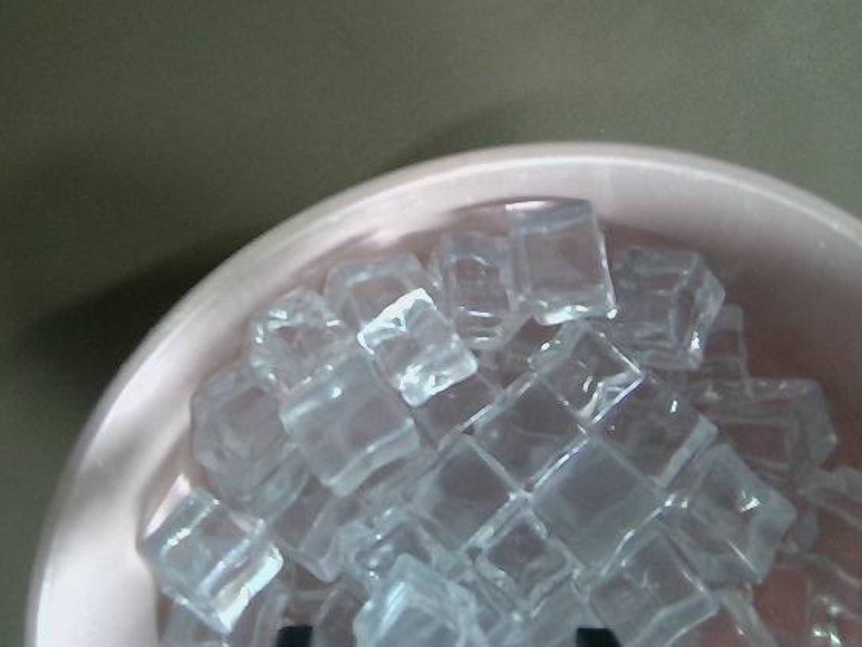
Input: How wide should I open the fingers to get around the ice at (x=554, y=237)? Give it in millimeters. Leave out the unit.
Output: 21
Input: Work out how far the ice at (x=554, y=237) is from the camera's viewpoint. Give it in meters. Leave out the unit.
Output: 0.17
